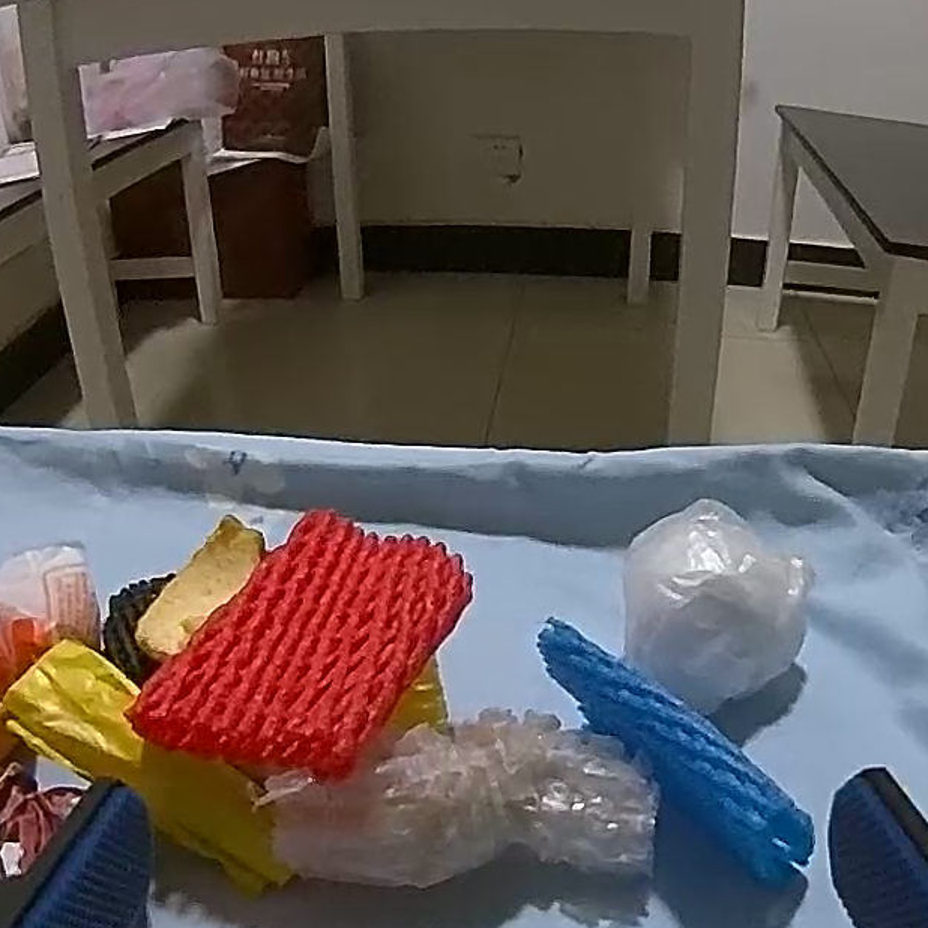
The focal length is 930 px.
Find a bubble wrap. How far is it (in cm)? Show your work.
Pixel: (439, 804)
Endpoints: (269, 811), (652, 787)
Apparent span = sqrt((652 - 269)**2 + (811 - 787)**2) = 384 px
Actual span ~ 9.7 cm
Distance from the camera = focal length * actual span / apparent span = 930 * 9.7 / 384 = 23.5 cm
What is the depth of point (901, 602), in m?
0.312
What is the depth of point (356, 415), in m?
1.471
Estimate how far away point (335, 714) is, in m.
0.211
